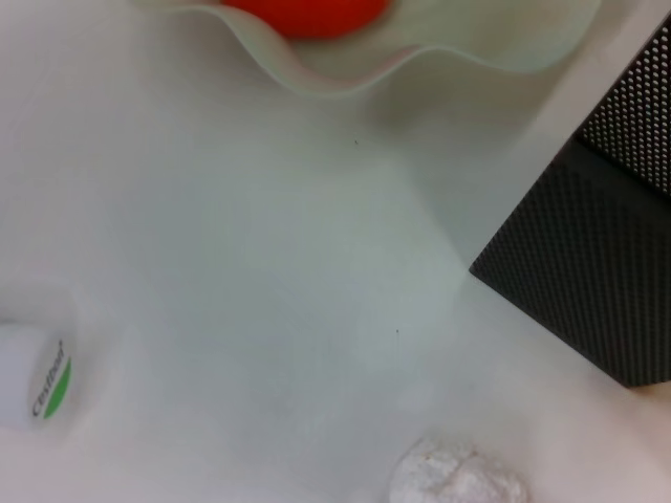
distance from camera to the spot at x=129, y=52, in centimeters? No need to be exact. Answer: 27 centimetres
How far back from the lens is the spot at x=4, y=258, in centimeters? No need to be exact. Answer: 24 centimetres
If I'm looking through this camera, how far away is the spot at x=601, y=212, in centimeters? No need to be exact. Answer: 15 centimetres
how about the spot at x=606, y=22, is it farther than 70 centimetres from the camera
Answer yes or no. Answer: no
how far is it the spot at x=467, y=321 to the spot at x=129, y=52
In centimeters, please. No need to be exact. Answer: 18 centimetres
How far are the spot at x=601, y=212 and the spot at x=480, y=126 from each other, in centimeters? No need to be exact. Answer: 11 centimetres
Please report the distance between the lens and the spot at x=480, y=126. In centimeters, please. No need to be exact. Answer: 26 centimetres
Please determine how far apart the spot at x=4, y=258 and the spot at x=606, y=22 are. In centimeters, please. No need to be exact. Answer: 26 centimetres
